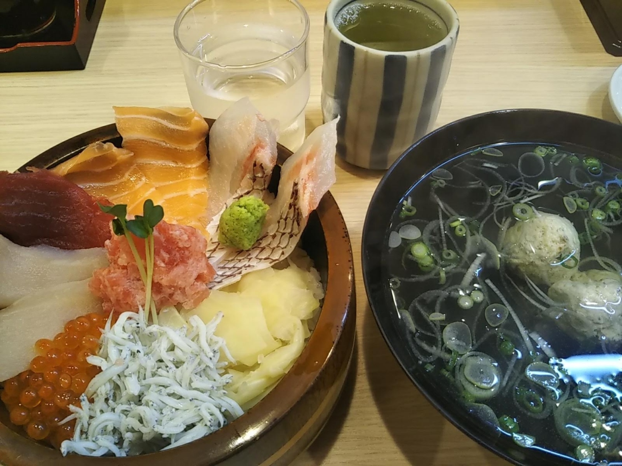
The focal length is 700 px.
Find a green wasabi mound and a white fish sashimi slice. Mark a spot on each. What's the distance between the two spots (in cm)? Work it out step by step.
Green wasabi mound: pixel (242, 222), depth ≈ 28.4 cm
White fish sashimi slice: pixel (286, 208), depth ≈ 28.9 cm
Offset across the image ≈ 1.9 cm
Depth offset = 28.9 − 28.4 = 0.5 cm
Distance = √(offset across the image² + depth offset²) = √(1.9² + 0.5²) = 2.0 cm
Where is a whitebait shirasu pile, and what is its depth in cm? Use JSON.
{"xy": [152, 390], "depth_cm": 24.7}
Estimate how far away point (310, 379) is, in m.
0.24
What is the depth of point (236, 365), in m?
0.27
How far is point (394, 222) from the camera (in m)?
0.31
